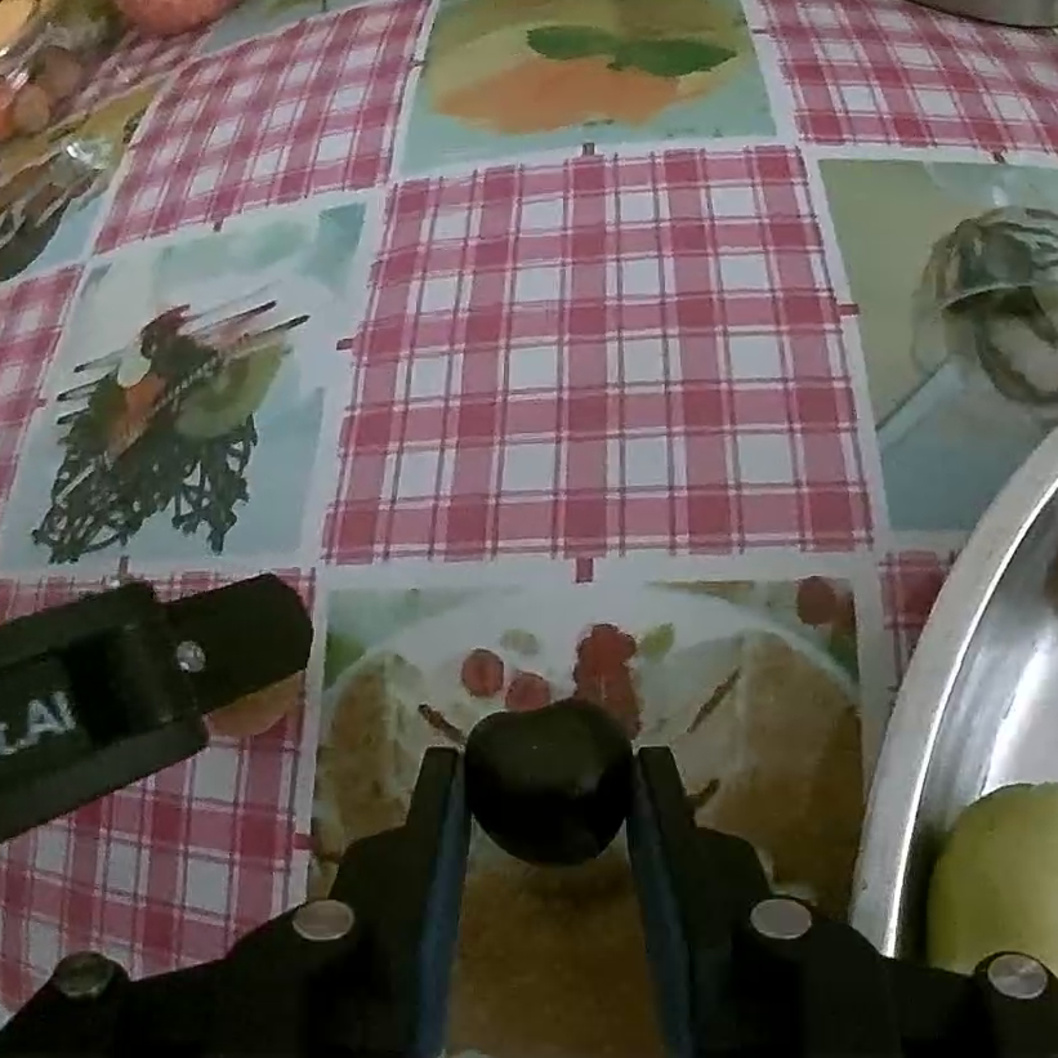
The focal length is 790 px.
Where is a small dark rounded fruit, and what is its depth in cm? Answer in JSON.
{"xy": [550, 782], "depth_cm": 11.0}
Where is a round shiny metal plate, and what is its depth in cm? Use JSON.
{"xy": [1047, 509], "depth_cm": 11.8}
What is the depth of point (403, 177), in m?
0.217
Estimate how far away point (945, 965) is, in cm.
10.3
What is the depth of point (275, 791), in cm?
16.1
